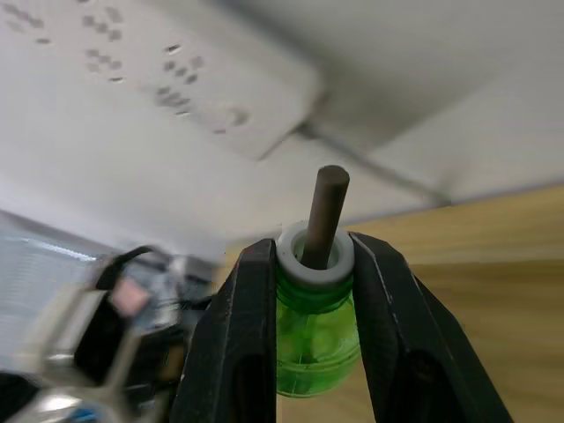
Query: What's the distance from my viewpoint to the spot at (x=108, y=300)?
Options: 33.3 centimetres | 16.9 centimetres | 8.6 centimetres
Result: 16.9 centimetres
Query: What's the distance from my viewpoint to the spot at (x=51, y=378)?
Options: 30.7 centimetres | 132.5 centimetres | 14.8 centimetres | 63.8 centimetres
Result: 14.8 centimetres
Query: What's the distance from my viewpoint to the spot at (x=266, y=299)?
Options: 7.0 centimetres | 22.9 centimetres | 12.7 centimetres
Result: 7.0 centimetres
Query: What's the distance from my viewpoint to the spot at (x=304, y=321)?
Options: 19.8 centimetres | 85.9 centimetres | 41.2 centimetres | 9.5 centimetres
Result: 9.5 centimetres
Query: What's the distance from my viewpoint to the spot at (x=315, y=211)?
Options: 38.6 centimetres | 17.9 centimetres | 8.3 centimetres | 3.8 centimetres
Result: 8.3 centimetres
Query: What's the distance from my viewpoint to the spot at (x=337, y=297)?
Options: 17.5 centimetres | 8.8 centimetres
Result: 8.8 centimetres
